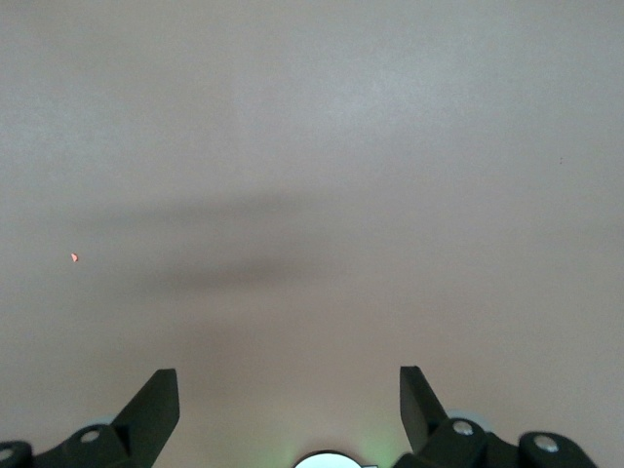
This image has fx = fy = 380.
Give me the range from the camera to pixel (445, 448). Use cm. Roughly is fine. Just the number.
10
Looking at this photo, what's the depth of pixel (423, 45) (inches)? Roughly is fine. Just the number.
20
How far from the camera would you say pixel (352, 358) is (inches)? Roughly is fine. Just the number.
25
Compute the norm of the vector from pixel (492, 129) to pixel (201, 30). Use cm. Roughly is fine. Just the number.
43
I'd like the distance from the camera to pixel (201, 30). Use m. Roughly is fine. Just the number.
0.52
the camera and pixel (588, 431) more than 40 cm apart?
Yes.
